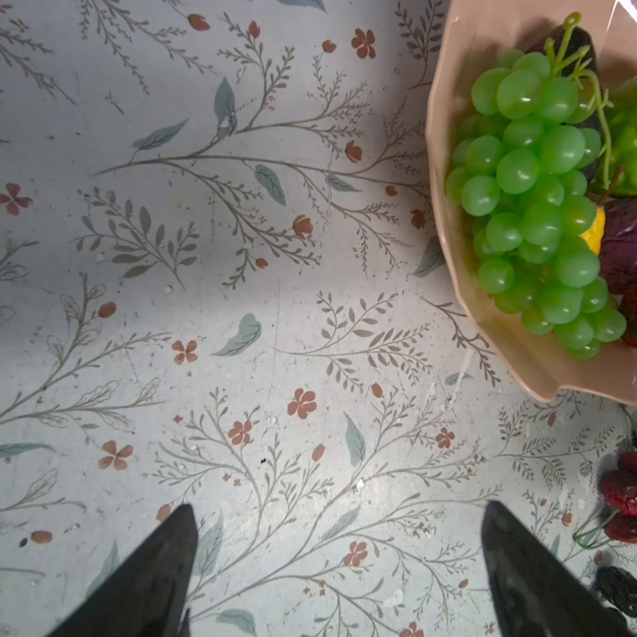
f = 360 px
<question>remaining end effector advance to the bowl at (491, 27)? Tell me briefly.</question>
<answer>Approx. 18.4 cm.</answer>
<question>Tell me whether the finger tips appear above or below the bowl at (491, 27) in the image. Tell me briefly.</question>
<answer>The finger tips appear below the bowl at (491, 27) in the image.</answer>
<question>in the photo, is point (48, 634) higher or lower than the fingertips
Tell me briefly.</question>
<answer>Point (48, 634) is lower in the photo.</answer>
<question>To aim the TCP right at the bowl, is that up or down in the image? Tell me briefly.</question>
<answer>Move up in the image.</answer>
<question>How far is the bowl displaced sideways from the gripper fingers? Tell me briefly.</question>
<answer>Around 8.9 cm to the right.</answer>
